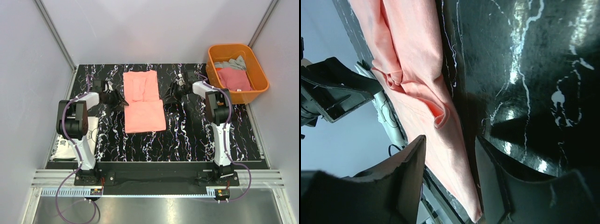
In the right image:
Relative to the jaws, the side-to-side position of the salmon tee at [418, 56] is 1 in to the left.
Seen from the camera, the salmon tee at [418, 56] lies at a depth of 6 in.
